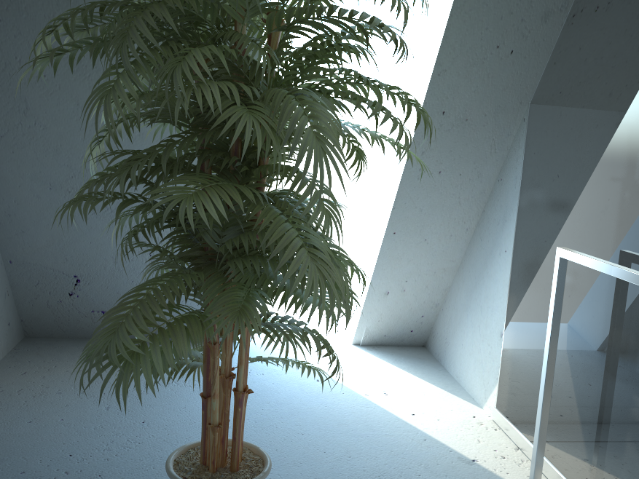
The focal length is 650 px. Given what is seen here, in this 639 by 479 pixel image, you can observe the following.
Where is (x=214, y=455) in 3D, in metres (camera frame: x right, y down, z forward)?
(-0.28, 0.57, 1.73)

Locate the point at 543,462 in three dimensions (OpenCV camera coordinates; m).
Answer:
(0.75, 0.75, 2.18)

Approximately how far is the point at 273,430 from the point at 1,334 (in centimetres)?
147

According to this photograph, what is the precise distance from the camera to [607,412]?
2.00m

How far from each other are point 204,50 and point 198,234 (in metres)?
0.47

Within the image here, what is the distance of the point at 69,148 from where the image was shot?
2.63 metres

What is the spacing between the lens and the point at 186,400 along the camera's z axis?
111 inches

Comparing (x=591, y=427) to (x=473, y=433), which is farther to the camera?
(x=473, y=433)

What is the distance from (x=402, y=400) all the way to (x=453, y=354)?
505 millimetres

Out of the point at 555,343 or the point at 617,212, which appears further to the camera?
the point at 555,343

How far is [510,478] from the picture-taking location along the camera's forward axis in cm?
232

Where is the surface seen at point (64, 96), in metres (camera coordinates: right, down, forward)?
(-0.97, -0.54, 2.46)

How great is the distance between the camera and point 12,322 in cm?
326

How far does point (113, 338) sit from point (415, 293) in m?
2.37

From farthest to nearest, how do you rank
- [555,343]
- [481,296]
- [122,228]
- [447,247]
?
[447,247], [481,296], [555,343], [122,228]

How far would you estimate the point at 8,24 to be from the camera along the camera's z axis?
2243 millimetres

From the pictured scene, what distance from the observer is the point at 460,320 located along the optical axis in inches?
129

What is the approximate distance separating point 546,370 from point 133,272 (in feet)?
6.52

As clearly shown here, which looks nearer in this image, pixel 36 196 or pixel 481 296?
pixel 36 196

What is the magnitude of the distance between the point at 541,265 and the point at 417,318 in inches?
49.0

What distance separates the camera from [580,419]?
7.06 feet

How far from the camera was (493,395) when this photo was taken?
2834 mm

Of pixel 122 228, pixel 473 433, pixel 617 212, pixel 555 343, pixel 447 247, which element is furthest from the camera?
pixel 447 247
